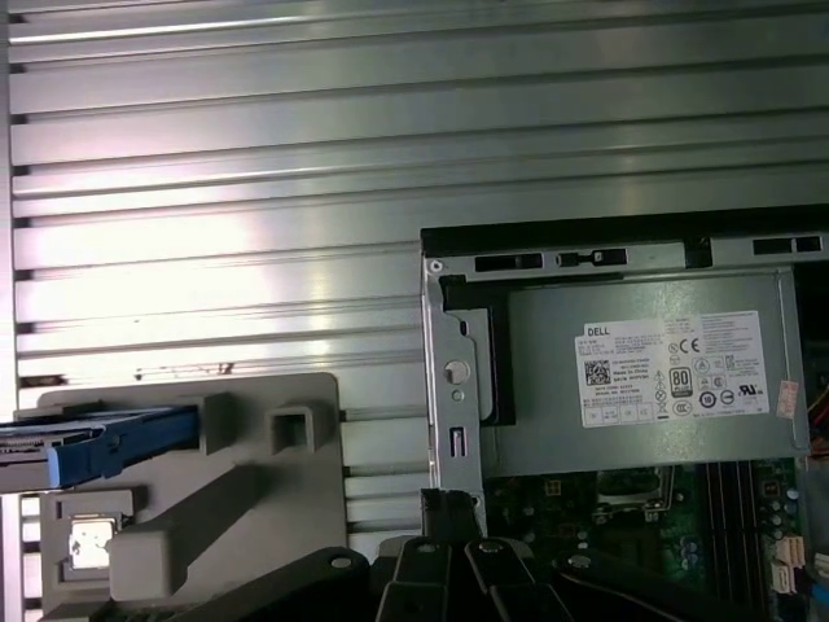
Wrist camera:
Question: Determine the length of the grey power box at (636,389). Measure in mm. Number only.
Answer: 119

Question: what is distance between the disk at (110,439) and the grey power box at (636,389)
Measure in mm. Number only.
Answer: 237

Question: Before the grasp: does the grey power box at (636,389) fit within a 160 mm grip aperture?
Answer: Yes

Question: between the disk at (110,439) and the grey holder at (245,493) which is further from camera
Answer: grey holder

